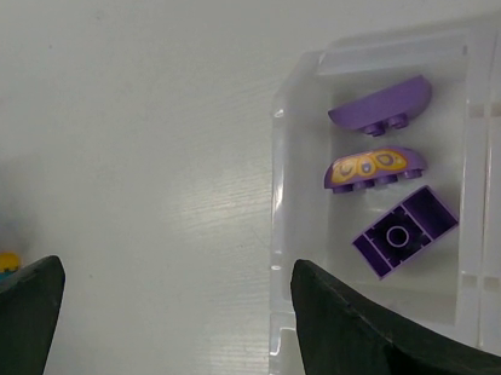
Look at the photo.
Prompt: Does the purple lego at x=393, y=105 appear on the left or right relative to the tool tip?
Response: Right

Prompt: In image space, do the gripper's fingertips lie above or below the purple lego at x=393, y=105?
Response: Below

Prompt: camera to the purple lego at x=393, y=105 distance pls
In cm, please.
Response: About 30.4 cm

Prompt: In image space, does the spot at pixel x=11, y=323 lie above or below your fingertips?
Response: Below

